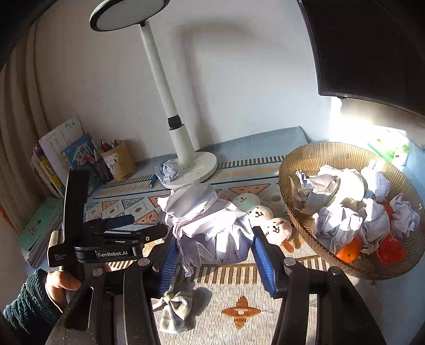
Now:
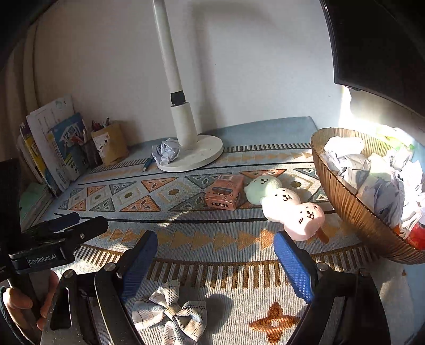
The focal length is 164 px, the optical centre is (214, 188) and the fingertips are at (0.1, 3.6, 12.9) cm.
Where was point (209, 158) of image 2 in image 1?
[204, 175]
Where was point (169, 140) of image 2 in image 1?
[169, 162]
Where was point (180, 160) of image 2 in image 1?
[180, 178]
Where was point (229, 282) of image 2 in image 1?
[210, 279]
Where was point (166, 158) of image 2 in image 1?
[168, 177]
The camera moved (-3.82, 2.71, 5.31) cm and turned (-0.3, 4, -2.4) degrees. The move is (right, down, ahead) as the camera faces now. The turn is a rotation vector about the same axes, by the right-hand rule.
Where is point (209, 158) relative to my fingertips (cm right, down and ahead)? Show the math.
Match in image 1: (204, 175)
Lens distortion: small
Corrected for the turn = (204, 175) rotated by (0.3, -4, 2.4) degrees = (193, 173)
Shift in x = 193 - 209 = -16 px
Pixels from centre = 193 - 214 = -21 px
Depth = (focal length * move right - pixels from centre * move ahead) / shift = (164 * (-3.82) - (-21) * 5.31) / (-16) = (-626.48 - (-111.51)) / (-16) = -514.97 / (-16) = 32.2 cm
Right of the camera = (x - centre x) * depth / focal length = (209 - 214) * 32.2 / 164 = -1.0 cm
Down from the camera = (y - centre y) * depth / focal length = (158 - 188) * 32.2 / 164 = -5.9 cm
From the fingertips = (right, down, depth) - fingertips = (-1.0, -5.9, 32.2) - (0.1, 3.6, 12.9) = (-1.1, -9.5, 19.3) cm
Between the fingers? no
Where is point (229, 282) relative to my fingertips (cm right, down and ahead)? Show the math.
Match in image 1: (210, 279)
Lens distortion: too large to triangulate
Estimated depth: about 14.2 cm
Right of the camera: about 1.5 cm
Down from the camera: about 9.2 cm
From the fingertips = (right, down, depth) - fingertips = (1.5, 9.2, 14.2) - (0.1, 3.6, 12.9) = (1.4, 5.6, 1.3) cm
Between the fingers? no
